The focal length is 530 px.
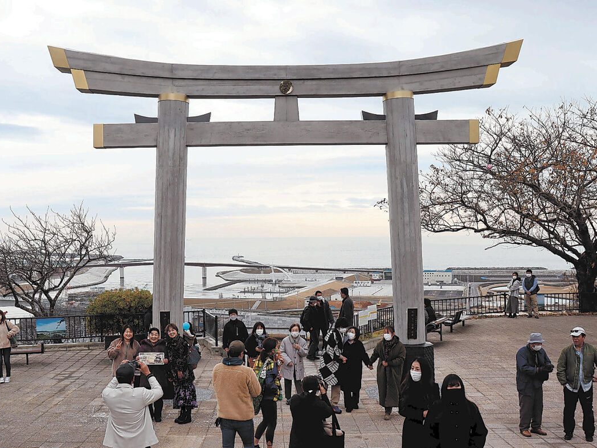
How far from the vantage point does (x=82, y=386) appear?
403 inches

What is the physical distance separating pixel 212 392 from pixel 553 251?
633 inches

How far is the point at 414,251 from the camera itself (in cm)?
987

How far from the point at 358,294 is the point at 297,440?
107ft

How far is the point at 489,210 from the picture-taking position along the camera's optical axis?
66.3ft

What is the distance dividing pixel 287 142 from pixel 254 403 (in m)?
5.41

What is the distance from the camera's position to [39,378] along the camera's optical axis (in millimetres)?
10926

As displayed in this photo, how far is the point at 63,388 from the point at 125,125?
5244mm

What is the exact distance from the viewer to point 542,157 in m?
19.5

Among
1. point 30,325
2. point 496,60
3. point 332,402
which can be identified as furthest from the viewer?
point 30,325

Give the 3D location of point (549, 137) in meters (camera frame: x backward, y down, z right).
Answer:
(-19.66, -3.19, 9.19)

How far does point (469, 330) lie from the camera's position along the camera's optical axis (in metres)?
16.6

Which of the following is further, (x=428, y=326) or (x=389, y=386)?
(x=428, y=326)

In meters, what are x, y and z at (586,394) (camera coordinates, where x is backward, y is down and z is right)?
(-7.23, 2.30, 3.87)

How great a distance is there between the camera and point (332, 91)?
10.5 m

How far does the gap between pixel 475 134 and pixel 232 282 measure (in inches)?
2619

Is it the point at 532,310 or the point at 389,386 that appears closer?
the point at 389,386

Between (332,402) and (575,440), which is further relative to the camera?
(332,402)

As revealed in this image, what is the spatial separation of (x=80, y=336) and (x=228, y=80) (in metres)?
8.96

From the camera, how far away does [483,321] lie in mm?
18057

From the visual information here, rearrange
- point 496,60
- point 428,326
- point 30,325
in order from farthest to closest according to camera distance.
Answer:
point 30,325, point 428,326, point 496,60

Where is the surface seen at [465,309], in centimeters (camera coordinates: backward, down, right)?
(-2063, 329, 646)

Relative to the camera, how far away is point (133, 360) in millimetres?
7753
